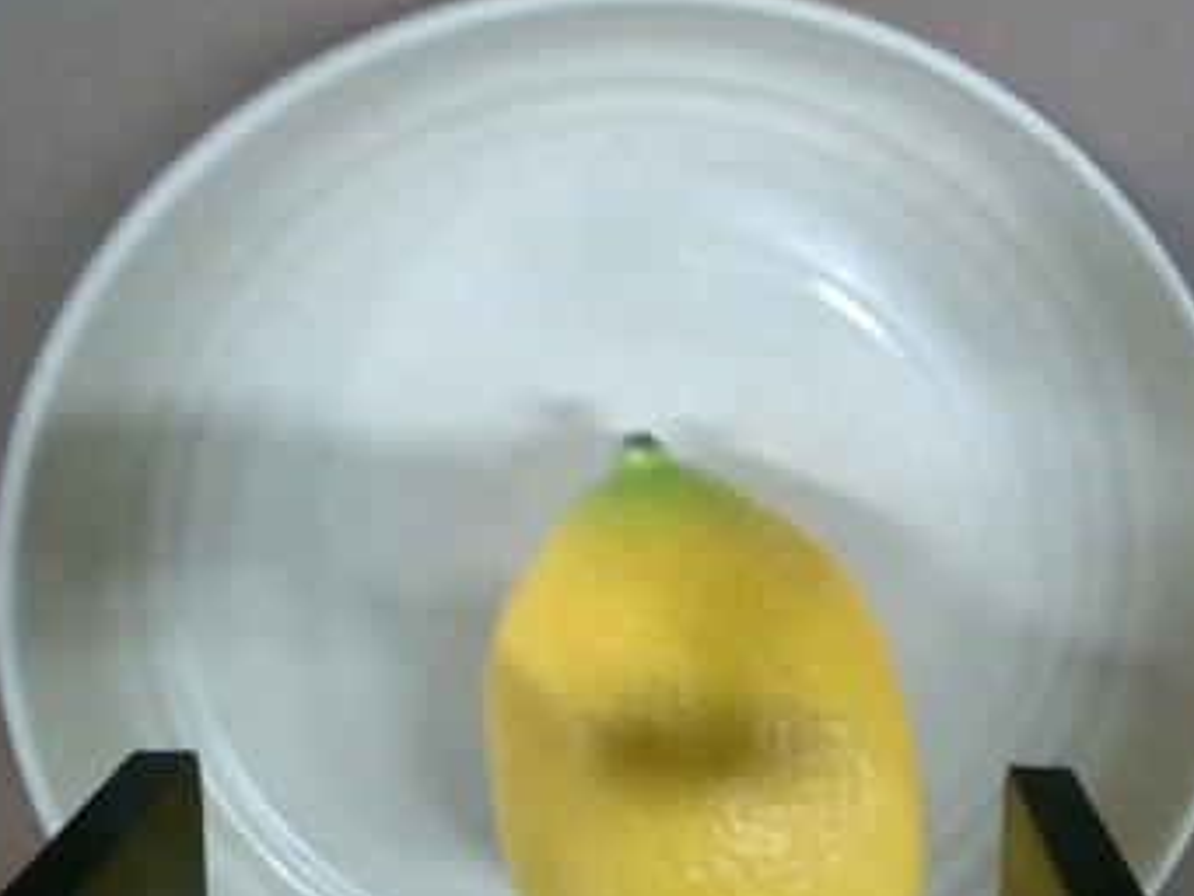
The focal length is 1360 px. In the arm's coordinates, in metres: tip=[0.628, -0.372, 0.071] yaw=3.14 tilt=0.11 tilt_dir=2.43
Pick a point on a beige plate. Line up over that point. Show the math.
Beige plate: pixel (439, 267)
Spot straight below the gripper: (602, 767)
Error right in the image: about -0.023 m
Error up in the image: about 0.062 m
Image right, in the arm's axes = (cos(yaw), sin(yaw)) = (cos(3.14), sin(3.14)) = (-1.000, 0.002)
Image up, in the arm's axes = (-sin(yaw), cos(yaw)) = (-0.002, -1.000)
Move = error right * image right + error up * image up = -0.023 * (-1.000, 0.002) + 0.062 * (-0.002, -1.000) = (0.023, -0.062) m
New position = tip + move = (0.628, -0.372) + (0.023, -0.062) = (0.651, -0.434) m
Distance to move = sqrt(0.023^2 + (-0.062)^2) = 0.066 m
Lined up before the move (within 0.02 m)? 0.066 >= 0.02, so no
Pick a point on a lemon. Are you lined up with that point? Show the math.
Lemon: pixel (702, 764)
Spot straight below the gripper: (602, 767)
Error right in the image: about 0.013 m
Error up in the image: about 0.001 m
Image right, in the arm's axes = (cos(yaw), sin(yaw)) = (cos(3.14), sin(3.14)) = (-1.000, 0.002)
Image up, in the arm's axes = (-sin(yaw), cos(yaw)) = (-0.002, -1.000)
Move = error right * image right + error up * image up = 0.013 * (-1.000, 0.002) + 0.001 * (-0.002, -1.000) = (-0.013, -0.001) m
New position = tip + move = (0.628, -0.372) + (-0.013, -0.001) = (0.615, -0.373) m
Distance to move = sqrt((-0.013)^2 + (-0.001)^2) = 0.013 m
Lined up (within 0.02 m)? 0.013 < 0.02, so yes
